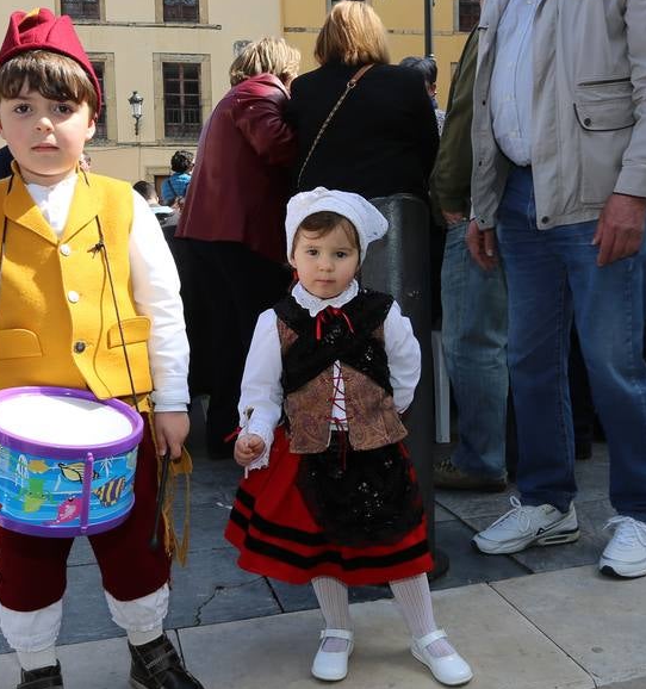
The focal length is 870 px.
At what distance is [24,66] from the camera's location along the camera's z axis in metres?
1.79

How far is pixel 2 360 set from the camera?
5.98ft

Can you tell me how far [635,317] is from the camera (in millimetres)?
2461

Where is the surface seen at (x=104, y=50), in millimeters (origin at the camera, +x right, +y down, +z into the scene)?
(-5666, -7634, 22589)

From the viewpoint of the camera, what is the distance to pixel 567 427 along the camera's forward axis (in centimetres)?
282

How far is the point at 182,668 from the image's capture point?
77.5 inches

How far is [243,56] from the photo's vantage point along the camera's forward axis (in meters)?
3.68

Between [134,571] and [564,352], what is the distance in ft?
4.94

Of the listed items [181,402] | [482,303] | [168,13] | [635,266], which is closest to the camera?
[181,402]

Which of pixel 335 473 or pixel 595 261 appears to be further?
pixel 595 261

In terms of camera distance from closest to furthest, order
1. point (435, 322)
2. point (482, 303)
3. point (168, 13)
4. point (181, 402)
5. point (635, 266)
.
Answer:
point (181, 402) → point (635, 266) → point (482, 303) → point (435, 322) → point (168, 13)

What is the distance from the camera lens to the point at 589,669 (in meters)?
2.00

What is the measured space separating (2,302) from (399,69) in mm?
1890

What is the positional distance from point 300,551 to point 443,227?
174 centimetres

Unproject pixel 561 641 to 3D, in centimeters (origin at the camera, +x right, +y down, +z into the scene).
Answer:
(59, 73, 214)

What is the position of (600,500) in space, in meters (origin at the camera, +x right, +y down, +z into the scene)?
(1.05, 0.59, 3.26)

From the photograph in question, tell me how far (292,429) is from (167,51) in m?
22.6

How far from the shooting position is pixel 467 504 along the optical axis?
328 centimetres

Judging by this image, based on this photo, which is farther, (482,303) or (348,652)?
(482,303)

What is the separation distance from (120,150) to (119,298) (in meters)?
21.9

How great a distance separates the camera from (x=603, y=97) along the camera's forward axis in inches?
94.1

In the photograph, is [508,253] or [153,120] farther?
[153,120]

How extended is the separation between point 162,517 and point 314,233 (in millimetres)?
724
